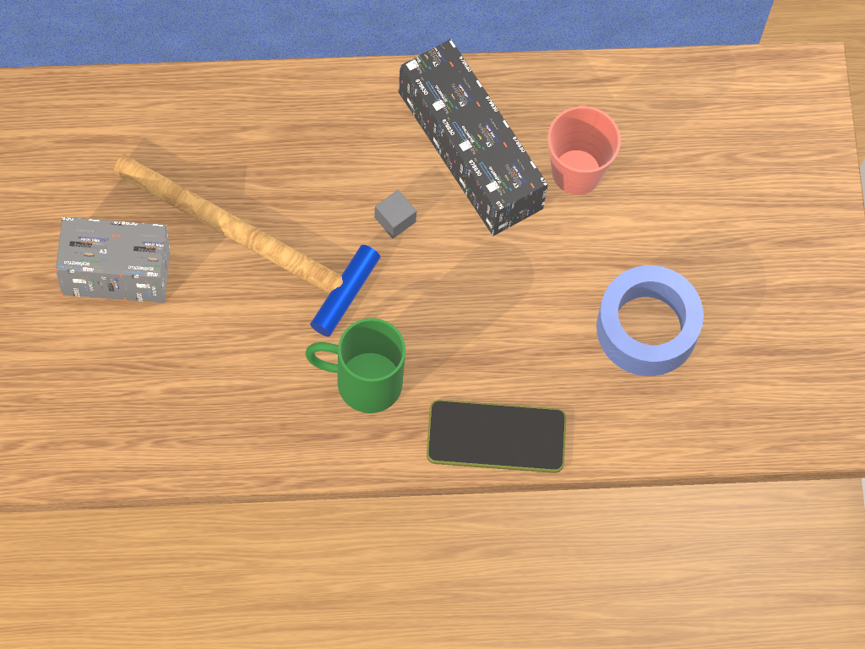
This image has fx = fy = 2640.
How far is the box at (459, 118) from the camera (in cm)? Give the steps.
Physical size ≈ 22.1 cm
Opposite edges: (419, 56), (525, 218)
Size in the image = √((525 − 419)² + (218 − 56)²) = 194 px
Depth = focal length × physical size ÷ size in the image = 2640 × 22.1 ÷ 194 = 300.7 cm
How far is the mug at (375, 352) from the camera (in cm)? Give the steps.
Physical size ≈ 9.3 cm
Opposite edges: (338, 386), (399, 332)
Size in the image = √((399 − 338)² + (386 − 332)²) = 81 px
Depth = focal length × physical size ÷ size in the image = 2640 × 9.3 ÷ 81 = 303.1 cm
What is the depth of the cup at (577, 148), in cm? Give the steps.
Physical size ≈ 9.7 cm
Opposite edges: (556, 182), (601, 111)
Size in the image = √((601 − 556)² + (182 − 111)²) = 84 px
Depth = focal length × physical size ÷ size in the image = 2640 × 9.7 ÷ 84 = 304.9 cm
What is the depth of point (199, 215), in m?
2.99
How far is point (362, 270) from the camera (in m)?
2.97
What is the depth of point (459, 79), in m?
3.01
